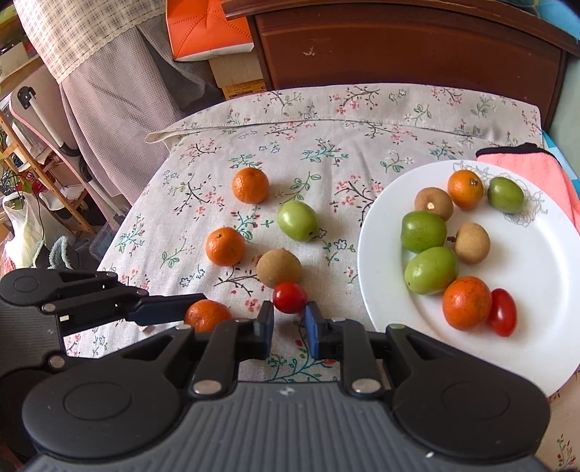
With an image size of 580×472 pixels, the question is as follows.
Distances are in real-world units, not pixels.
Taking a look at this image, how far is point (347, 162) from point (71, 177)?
89.5 cm

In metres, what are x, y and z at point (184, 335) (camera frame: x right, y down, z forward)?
(-0.034, 0.030, 0.082)

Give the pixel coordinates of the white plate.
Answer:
(526, 261)

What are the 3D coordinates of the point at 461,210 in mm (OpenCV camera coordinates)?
(140, -27, 182)

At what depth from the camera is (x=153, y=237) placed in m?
0.245

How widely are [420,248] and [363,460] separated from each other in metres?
0.147

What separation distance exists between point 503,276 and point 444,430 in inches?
6.34

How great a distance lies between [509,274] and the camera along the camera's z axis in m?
0.142

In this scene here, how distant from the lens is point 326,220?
0.211 meters

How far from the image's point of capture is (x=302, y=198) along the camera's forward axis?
0.232 metres

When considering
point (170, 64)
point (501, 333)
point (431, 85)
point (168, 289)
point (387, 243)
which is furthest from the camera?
point (170, 64)

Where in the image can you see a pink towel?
(526, 163)

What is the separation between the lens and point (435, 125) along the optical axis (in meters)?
0.263

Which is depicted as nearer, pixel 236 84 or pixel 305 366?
pixel 305 366

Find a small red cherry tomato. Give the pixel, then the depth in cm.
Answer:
[290,297], 14.0 cm

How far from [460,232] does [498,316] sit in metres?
0.063

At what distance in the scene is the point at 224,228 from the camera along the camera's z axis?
196 millimetres

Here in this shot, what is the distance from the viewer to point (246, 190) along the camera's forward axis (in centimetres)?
22.4

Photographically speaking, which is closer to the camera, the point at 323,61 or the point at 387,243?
the point at 387,243

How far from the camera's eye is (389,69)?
27.2cm
